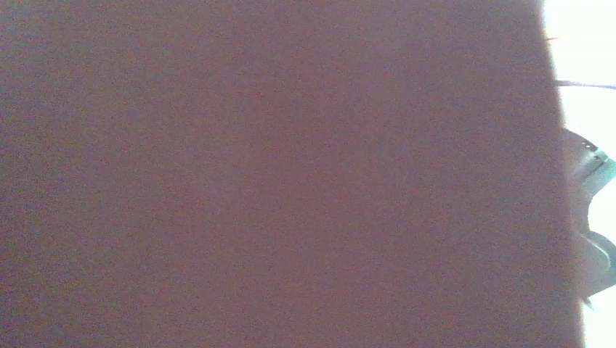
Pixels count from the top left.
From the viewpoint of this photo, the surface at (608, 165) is 12 inches away.
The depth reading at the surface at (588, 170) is 12 inches.
